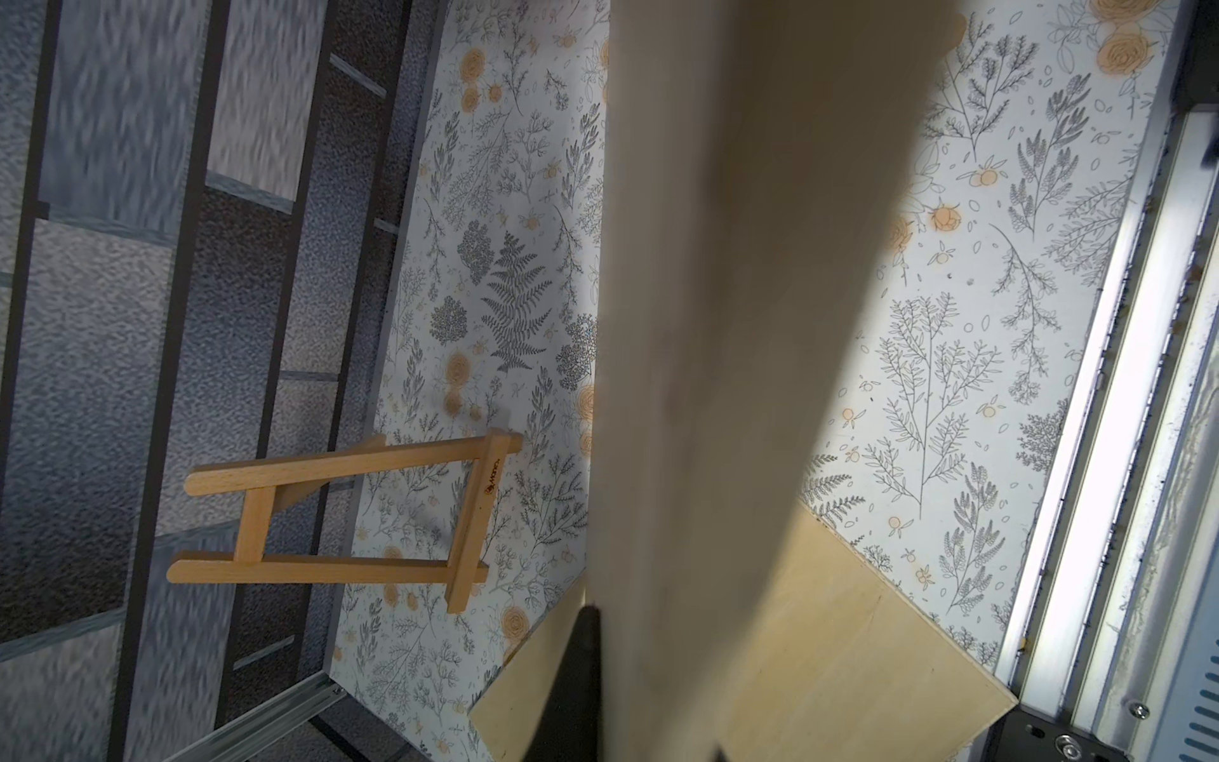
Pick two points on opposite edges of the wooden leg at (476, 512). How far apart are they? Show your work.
Real size ≈ 19.2 cm
Edges: (450, 612), (498, 429)
Size in pixels = √((498 − 450)² + (612 − 429)²) = 189 px
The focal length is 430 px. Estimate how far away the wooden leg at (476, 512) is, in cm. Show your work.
Distance from the camera = focal length × real size / size in pixels = 430 × 19.2 / 189 = 43.7 cm
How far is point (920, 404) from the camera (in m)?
0.35
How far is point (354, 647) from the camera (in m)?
0.60
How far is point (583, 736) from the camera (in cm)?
6.1
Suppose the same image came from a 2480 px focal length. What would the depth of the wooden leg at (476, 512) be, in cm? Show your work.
Distance from the camera = focal length × real size / size in pixels = 2480 × 19.2 / 189 = 251.9 cm
